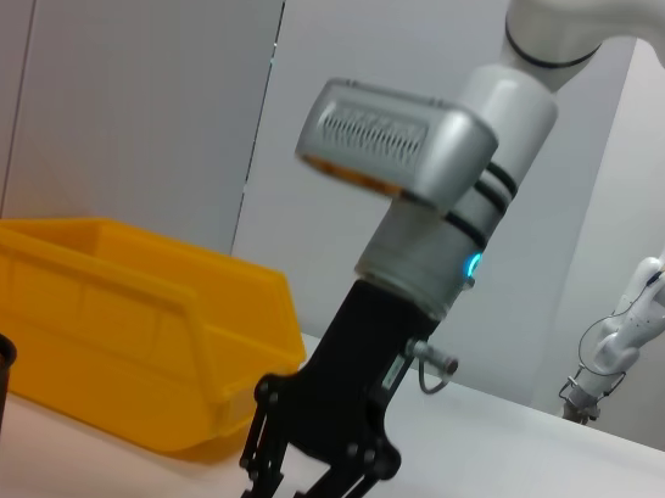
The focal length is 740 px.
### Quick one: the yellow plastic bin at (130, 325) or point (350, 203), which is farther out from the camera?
point (350, 203)

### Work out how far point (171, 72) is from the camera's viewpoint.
0.713 m

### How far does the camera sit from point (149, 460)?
0.491 m

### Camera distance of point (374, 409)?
0.380 m

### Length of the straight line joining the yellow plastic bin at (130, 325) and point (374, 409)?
0.192 m

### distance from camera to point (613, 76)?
0.803 m

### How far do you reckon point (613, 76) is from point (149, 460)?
0.616 m

